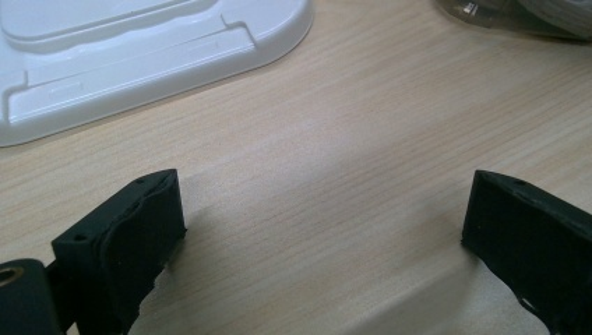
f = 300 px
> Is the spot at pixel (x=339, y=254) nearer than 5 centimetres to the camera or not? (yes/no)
No.
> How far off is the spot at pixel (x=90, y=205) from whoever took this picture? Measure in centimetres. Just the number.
10.4
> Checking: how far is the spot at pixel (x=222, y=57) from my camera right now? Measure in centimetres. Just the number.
12.1
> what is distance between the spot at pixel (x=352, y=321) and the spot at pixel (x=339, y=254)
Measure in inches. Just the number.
0.8
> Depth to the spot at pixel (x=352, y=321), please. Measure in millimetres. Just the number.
88
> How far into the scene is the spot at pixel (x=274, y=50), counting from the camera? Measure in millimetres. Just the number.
128
